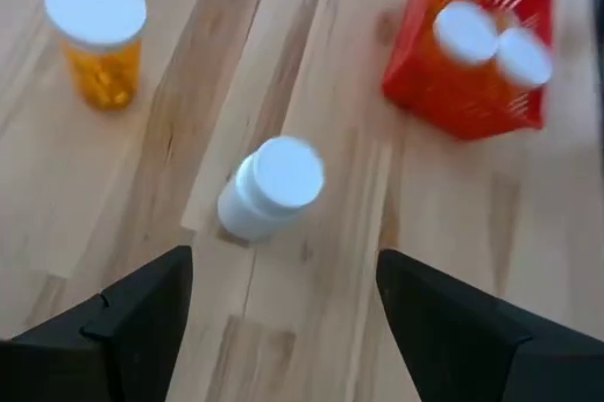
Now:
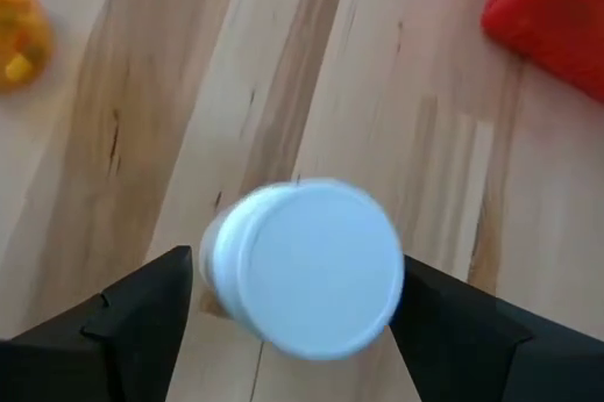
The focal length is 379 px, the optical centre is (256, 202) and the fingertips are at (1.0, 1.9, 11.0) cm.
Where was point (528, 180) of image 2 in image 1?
[415, 181]
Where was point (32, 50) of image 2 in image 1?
[128, 89]
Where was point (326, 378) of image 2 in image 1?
[291, 291]
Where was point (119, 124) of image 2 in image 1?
[173, 132]
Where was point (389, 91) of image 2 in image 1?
[328, 123]
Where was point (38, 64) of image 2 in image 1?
[131, 97]
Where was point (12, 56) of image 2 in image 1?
[119, 91]
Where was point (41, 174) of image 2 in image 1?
[128, 157]
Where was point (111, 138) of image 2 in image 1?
[168, 139]
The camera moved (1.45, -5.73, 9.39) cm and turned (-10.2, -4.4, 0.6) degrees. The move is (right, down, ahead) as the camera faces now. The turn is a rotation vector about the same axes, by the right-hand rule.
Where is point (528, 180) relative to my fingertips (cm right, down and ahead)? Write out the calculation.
Match in image 1: (415, 181)
Lens distortion: small
Without the rotation = (415, 181) rotated by (10.2, 4.4, -0.6) degrees = (455, 108)
Disparity in x = 455 − 528 = -73 px
Pixels from centre = 455 − 256 = 199 px
Depth = (focal length × move right − pixels from centre × move ahead) / disparity = (379 × 1.45 − 199 × 9.39) / (-73) = (549.55 − 1868.61) / (-73) = -1319.06 / (-73) = 18.1 cm
Right of the camera ≈ 13.2 cm
Down from the camera ≈ -1.1 cm
Offset = (right, down, depth) − fingertips = (13.2, -1.1, 18.1) − (1.0, 1.9, 11.0) = (12.2, -3.0, 7.1) cm
Between the fingers? no
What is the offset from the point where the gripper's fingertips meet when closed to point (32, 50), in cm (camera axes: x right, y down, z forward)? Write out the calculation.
Match in image 1: (128, 89)
Lens distortion: small
Without the rotation = (128, 89) rotated by (10.2, 4.4, -0.6) degrees = (150, 16)
Disparity in x = 150 − 32 = 118 px
Pixels from centre = 150 − 256 = -106 px
Depth = (focal length × move right − pixels from centre × move ahead) / disparity = (379 × 1.45 − (-106) × 9.39) / 118 = (549.55 − (-995.34)) / 118 = 1544.89 / 118 = 13.1 cm
Right of the camera ≈ -7.9 cm
Down from the camera ≈ -5.4 cm
Offset = (right, down, depth) − fingertips = (-7.9, -5.4, 13.1) − (1.0, 1.9, 11.0) = (-8.9, -7.3, 2.1) cm
Between the fingers? no
